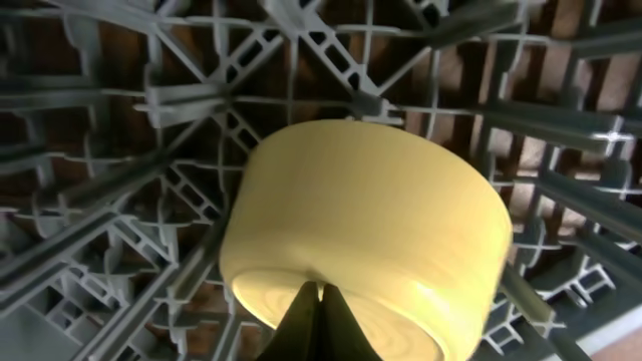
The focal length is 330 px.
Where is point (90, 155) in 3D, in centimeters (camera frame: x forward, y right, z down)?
(18.8, -13.2, -1.4)

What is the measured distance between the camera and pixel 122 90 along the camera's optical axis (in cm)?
18.1

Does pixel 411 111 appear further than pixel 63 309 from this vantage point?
No

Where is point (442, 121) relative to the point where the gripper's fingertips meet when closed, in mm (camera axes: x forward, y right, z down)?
(83, 68, -66)

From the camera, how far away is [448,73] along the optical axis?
169 millimetres

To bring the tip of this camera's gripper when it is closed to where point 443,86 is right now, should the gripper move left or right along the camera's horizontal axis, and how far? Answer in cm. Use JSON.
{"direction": "right", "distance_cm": 6.7}

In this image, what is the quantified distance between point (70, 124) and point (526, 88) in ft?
0.847

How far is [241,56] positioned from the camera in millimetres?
172

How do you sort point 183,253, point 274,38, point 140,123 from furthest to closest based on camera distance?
point 183,253, point 140,123, point 274,38

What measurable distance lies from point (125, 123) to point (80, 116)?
0.026 meters

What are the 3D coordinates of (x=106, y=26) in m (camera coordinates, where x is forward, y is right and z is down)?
(0.175, -0.115, -0.083)

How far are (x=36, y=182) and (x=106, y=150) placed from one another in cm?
5.5

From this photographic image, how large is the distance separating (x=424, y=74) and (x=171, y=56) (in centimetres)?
13.7

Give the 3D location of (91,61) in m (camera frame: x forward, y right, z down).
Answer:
(0.178, -0.125, -0.065)

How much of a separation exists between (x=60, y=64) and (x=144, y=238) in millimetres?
109

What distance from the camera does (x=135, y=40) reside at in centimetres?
17.6

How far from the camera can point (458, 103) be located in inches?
6.85

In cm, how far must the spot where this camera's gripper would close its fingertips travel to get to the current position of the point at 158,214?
14.4

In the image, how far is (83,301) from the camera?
22.8 cm

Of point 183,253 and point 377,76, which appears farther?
point 183,253

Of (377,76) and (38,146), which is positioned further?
(38,146)

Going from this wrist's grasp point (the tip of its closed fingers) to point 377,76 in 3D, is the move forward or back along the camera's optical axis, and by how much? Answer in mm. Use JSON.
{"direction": "forward", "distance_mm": 78}

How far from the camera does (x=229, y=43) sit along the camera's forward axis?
0.172 meters

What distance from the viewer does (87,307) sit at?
22.8cm

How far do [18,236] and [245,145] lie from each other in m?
0.172

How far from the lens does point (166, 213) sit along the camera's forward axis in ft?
0.656

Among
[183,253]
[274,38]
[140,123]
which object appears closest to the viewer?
[274,38]
